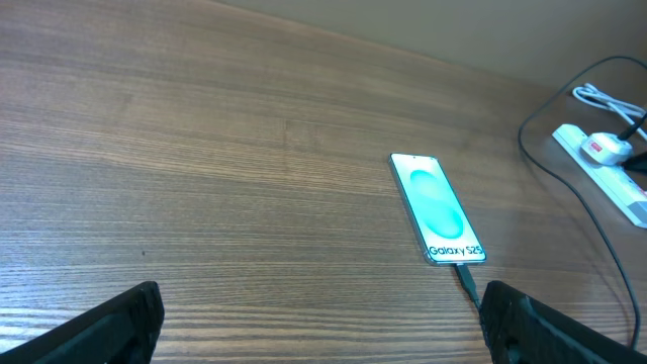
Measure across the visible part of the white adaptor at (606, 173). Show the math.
Actual span: about 4.1 cm
Edges: (596, 183), (615, 165)
Span in pixels = sqrt((615 - 596)^2 + (183 - 165)^2) = 26 px
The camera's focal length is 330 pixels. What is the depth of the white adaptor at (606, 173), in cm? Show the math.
Depth = focal length * actual span / span in pixels = 330 * 4.1 / 26 = 52.0 cm
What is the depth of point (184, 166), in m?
0.300
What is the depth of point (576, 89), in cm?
77.3
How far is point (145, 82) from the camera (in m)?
0.357
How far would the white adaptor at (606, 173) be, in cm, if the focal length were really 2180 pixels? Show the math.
Depth = focal length * actual span / span in pixels = 2180 * 4.1 / 26 = 343.8 cm
